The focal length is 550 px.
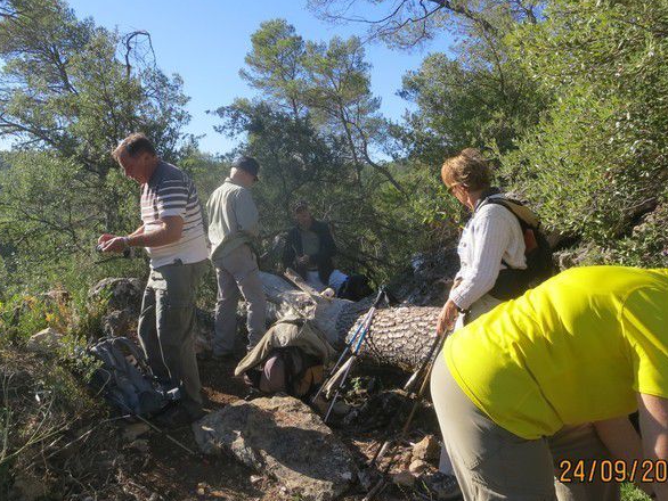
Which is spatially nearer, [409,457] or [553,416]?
[553,416]

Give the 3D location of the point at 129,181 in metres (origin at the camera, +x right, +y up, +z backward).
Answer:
(-2.53, 0.85, -6.54)

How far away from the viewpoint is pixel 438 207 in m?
6.31

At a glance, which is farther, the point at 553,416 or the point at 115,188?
the point at 115,188

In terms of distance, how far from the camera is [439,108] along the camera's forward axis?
832cm

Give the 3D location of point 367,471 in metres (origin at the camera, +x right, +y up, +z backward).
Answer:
(0.18, -1.25, -3.16)

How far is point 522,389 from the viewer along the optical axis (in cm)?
155

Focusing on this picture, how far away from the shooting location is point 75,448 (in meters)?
2.89

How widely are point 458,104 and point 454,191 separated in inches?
215

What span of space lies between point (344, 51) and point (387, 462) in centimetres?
1171

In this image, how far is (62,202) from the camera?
719 centimetres

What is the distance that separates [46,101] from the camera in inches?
296

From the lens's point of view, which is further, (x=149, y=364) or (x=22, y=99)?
(x=22, y=99)

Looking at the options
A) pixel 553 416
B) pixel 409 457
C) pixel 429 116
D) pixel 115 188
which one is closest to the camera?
pixel 553 416

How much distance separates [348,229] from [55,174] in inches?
175

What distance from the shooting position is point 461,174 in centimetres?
263

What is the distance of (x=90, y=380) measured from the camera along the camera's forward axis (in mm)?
3301

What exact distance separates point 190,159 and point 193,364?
190 inches

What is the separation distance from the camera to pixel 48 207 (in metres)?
7.14

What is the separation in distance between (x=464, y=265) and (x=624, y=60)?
1223mm

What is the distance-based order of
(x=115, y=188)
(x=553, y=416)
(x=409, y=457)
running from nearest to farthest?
(x=553, y=416) → (x=409, y=457) → (x=115, y=188)

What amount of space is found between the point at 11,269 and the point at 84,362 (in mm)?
3953

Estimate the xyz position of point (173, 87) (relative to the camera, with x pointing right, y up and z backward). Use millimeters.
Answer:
(-2373, 2424, -7826)
